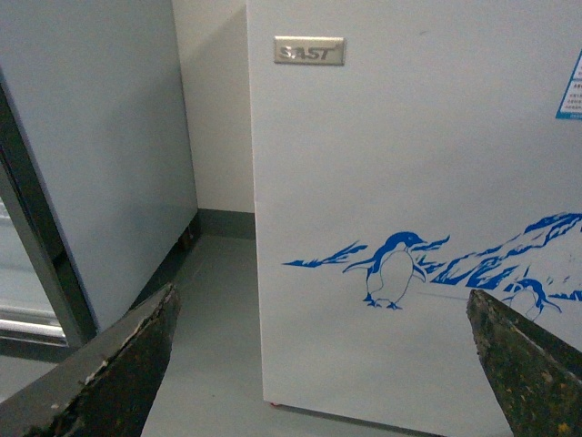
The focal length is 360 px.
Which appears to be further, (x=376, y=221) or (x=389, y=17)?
(x=376, y=221)

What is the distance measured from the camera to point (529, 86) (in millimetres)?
334

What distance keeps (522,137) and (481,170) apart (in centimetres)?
4.7

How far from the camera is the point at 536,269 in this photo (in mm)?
424

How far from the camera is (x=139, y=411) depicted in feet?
0.264

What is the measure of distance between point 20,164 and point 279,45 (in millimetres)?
420

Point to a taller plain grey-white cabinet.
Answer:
[100, 155]

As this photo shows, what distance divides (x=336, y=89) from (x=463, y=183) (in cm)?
17.0

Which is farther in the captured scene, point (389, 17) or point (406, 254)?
point (406, 254)

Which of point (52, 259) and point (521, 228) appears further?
point (52, 259)

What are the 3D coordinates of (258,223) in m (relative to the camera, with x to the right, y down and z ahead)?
(-0.042, 0.000, 0.476)

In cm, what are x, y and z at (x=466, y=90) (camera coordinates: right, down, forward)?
(16.9, -12.8, 34.6)

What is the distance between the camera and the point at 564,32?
309mm

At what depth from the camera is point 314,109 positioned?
15.16 inches

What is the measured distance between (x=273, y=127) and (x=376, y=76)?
120 millimetres

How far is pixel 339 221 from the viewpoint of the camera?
0.453 meters

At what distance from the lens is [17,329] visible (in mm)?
747

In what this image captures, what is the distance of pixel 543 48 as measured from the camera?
318mm
